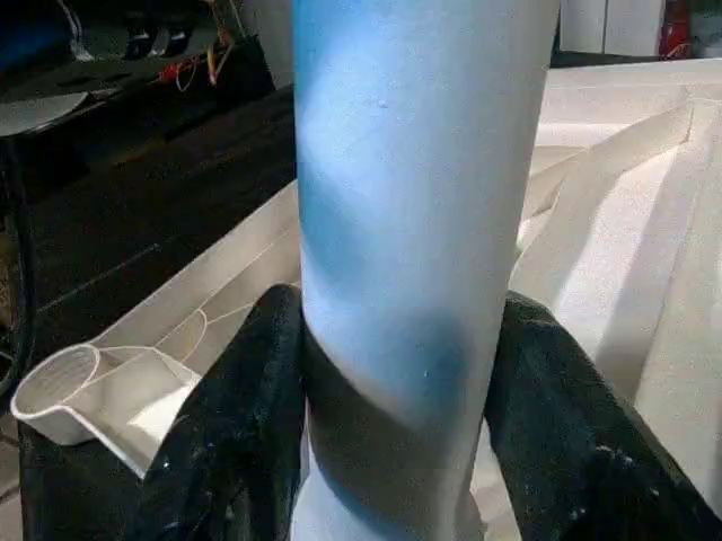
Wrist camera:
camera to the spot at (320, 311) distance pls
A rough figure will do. 0.08 m
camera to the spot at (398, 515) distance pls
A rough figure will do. 0.09 m
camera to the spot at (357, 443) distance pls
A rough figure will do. 0.08 m
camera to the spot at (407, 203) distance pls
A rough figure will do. 0.07 m
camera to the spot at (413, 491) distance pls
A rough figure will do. 0.09 m
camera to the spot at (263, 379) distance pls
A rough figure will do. 0.07 m
